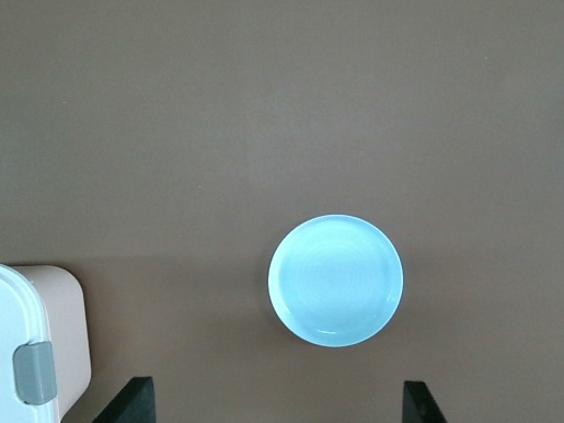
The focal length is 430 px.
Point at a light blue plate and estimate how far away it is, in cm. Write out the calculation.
Location: (335, 270)
Edges: (288, 328), (383, 233)
Apparent size = sqrt((383 - 288)^2 + (328 - 233)^2) = 134 px
Real size ≈ 18.4 cm
Distance from the camera = focal length * real size / apparent size = 430 * 18.4 / 134 = 59.0 cm
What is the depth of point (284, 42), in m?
0.563
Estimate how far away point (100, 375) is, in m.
0.605
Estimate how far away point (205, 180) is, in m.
0.580
